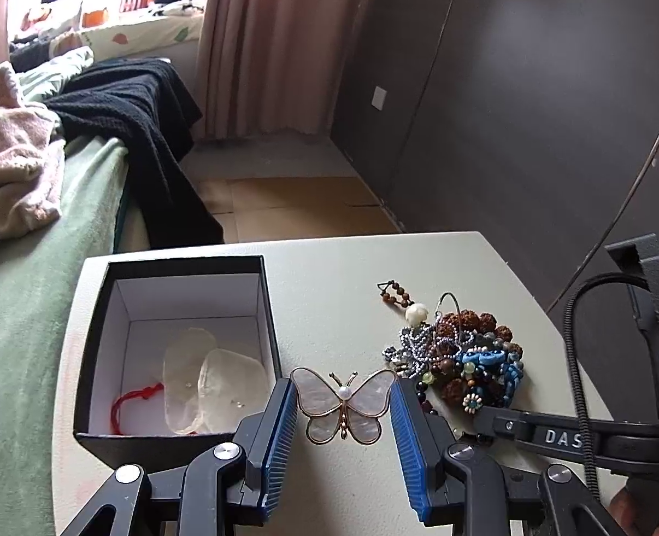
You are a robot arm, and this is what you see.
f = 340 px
proximity winner pixel (229, 216) vs pixel (223, 361): Pixel (223, 361)
real distance pixel (476, 347) to pixel (521, 477): 17.7 cm
pixel (209, 406) depth estimate: 16.5 cm
pixel (476, 347) distance from viewpoint: 23.0 cm
distance camera to pixel (70, 337): 19.3 cm
line length pixel (209, 406) to pixel (229, 216): 98.2 cm
farther target (pixel (464, 368), pixel (521, 477)): Pixel (464, 368)
